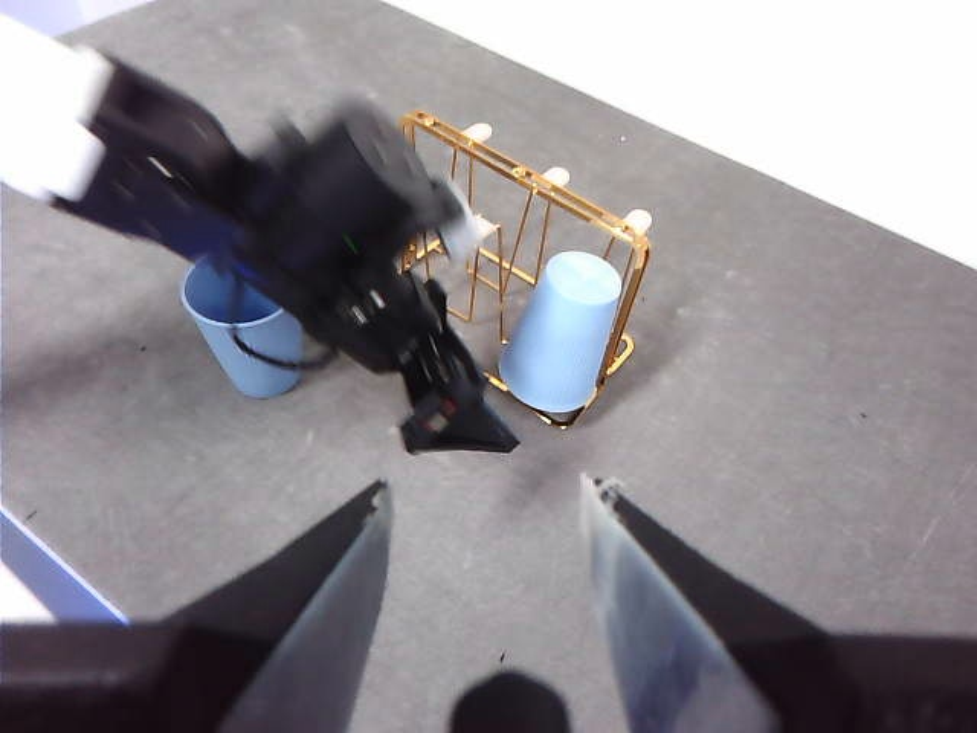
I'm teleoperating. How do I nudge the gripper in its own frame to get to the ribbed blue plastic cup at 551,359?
3.9 cm right, 10.9 cm down, 36.1 cm forward
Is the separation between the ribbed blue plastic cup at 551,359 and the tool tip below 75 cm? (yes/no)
yes
